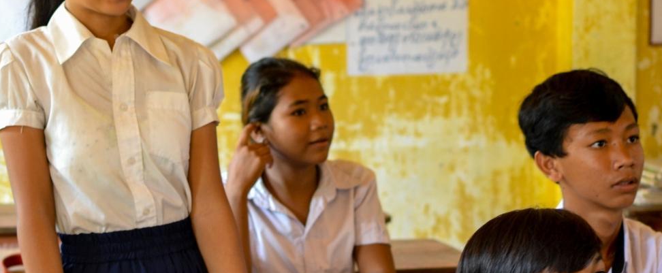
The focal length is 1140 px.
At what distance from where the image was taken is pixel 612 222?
2056 mm

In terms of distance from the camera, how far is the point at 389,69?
450 centimetres

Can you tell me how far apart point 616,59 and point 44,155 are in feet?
11.0

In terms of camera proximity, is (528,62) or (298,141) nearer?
(298,141)

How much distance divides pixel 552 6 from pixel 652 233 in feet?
8.93

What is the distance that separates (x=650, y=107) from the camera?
15.2 ft

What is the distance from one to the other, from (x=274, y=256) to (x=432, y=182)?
2240 mm

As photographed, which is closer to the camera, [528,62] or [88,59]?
[88,59]

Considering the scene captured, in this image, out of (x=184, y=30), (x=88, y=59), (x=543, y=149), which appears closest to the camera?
(x=88, y=59)

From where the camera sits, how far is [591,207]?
2059 millimetres

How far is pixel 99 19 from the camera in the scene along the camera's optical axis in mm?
1563

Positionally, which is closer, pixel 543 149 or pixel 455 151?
pixel 543 149

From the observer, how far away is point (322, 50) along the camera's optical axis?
14.5 feet

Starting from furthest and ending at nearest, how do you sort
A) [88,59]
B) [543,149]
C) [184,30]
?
[184,30]
[543,149]
[88,59]

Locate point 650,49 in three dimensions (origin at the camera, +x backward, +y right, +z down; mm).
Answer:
(-4604, 1256, -345)

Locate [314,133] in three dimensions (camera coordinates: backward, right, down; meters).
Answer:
(-2.47, -0.04, -0.01)

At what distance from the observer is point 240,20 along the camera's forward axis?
4.32m

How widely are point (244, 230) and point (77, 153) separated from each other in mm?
886

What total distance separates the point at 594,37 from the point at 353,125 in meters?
0.99

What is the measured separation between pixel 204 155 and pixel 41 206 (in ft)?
0.80

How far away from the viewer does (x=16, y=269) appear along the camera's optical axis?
2.74m

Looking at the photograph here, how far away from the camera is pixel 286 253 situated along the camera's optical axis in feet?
7.96

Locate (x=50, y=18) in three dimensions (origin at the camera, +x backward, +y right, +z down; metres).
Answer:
(-1.67, -0.42, -0.17)
